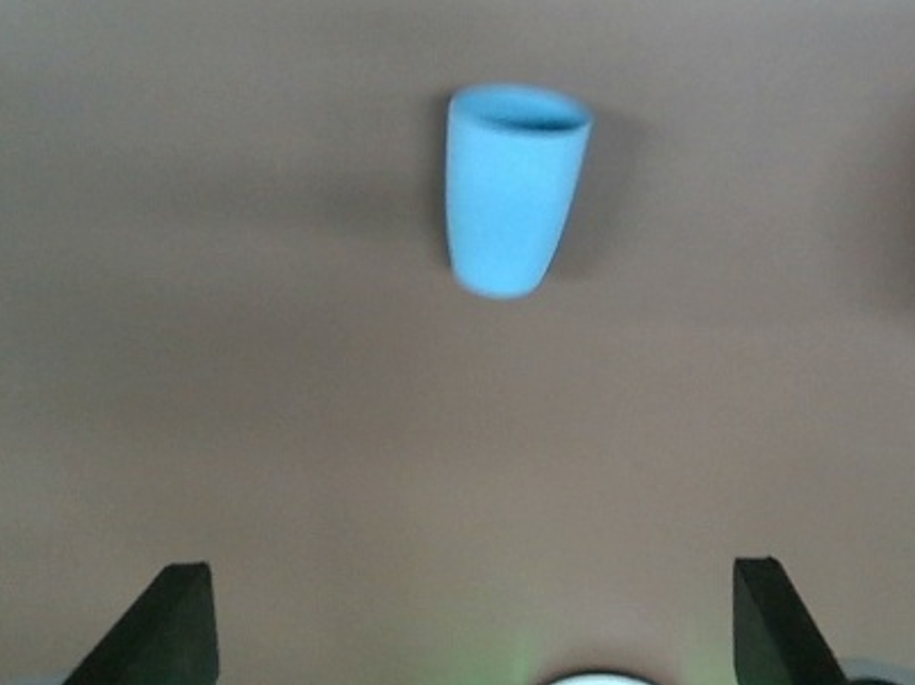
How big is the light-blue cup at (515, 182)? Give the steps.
Actual size ≈ 12.3 cm
Endpoints: (506, 296), (523, 87)
Apparent size = √((523 − 506)² + (296 − 87)²) = 210 px
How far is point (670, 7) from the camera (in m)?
0.499
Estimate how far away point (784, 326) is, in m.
0.570
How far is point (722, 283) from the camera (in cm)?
56.1
